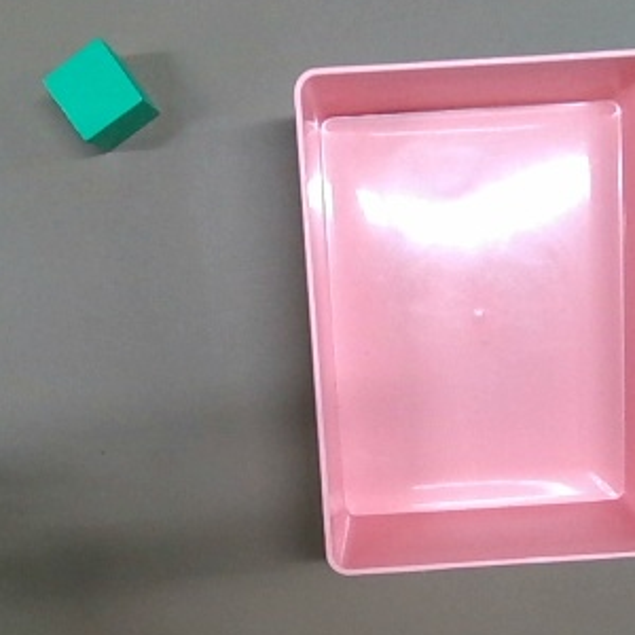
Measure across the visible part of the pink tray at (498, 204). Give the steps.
Physical size ≈ 33.6 cm
Edge pixels: (491, 61), (520, 562)
Size in pixels = √((520 - 491)² + (562 - 61)²) = 502 px
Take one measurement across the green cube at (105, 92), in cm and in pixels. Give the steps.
Physical size ≈ 5.3 cm
Edge pixels: (68, 120), (131, 74)
Size in pixels = √((131 - 68)² + (120 - 74)²) = 78 px
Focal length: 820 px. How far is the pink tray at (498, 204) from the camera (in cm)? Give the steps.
Depth = focal length · physical size / size in pixels = 820 · 33.6 / 502 = 54.9 cm
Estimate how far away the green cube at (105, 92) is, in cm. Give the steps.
Depth = focal length · physical size / size in pixels = 820 · 5.3 / 78 = 55.7 cm
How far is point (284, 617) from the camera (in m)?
0.668
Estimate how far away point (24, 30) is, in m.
0.579
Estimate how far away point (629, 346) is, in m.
0.619
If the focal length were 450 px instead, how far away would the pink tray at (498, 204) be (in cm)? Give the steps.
Depth = focal length · physical size / size in pixels = 450 · 33.6 / 502 = 30.1 cm
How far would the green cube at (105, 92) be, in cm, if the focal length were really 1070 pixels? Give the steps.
Depth = focal length · physical size / size in pixels = 1070 · 5.3 / 78 = 72.7 cm
